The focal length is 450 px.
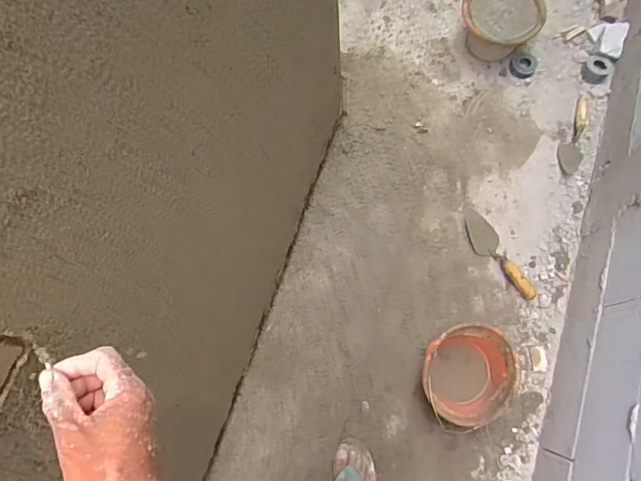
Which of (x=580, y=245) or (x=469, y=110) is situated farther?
(x=469, y=110)

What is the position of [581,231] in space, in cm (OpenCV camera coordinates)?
(76.7, -2.6, 131.5)

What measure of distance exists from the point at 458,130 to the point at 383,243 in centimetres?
47.9

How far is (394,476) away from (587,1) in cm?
169.1

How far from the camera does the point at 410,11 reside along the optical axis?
5.416 ft

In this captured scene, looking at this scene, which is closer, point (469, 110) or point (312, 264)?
point (312, 264)

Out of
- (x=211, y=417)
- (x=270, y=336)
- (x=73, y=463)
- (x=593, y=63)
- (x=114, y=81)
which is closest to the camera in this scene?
(x=73, y=463)

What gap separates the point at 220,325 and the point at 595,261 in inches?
38.68

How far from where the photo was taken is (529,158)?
1.444 meters

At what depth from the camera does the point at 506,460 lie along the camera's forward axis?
1.192 m

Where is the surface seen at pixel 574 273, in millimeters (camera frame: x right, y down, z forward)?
(729, 94, 1283)

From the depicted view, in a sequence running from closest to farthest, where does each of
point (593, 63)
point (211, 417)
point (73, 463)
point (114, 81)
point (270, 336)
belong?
1. point (73, 463)
2. point (114, 81)
3. point (211, 417)
4. point (270, 336)
5. point (593, 63)

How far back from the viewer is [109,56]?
0.368 m

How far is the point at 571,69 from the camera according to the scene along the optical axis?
1491mm

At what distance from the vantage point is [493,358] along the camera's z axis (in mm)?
1170

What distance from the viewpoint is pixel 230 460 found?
120.9 cm

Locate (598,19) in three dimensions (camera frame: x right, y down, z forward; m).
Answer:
(0.956, -0.761, 1.541)

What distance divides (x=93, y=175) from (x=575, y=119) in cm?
150.7

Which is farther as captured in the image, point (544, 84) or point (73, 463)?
point (544, 84)

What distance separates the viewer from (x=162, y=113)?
0.467 metres

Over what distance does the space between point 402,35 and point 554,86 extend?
1.809 ft

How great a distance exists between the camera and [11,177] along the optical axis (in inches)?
12.34

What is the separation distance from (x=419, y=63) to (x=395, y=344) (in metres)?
0.981
